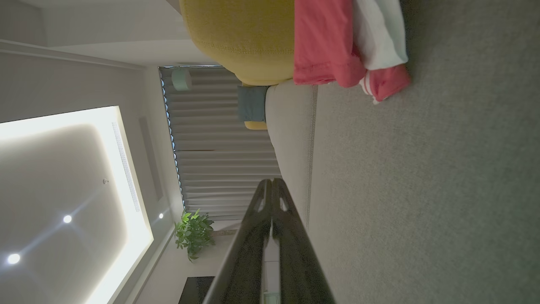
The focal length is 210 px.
How far would I have to move to get from the folded garment seen at [333, 42] to the spot at [313, 80] in a straight line? (in feet)
0.2 feet
Quick one: depth of the spot at [220, 70]? (in feet)
11.3 feet
Need to know the nearer one: the spot at [176, 142] or the folded garment seen at [333, 42].
The folded garment seen at [333, 42]
Judging from the image, how far is the spot at [176, 142] from the spot at [406, 16]? (in feet)
13.4 feet
Compute the depth of the spot at [406, 16] in camera coordinates. (in feet)
0.5 feet
Give the depth of the spot at [154, 56] relative to the camera. (in feet)
7.9 feet
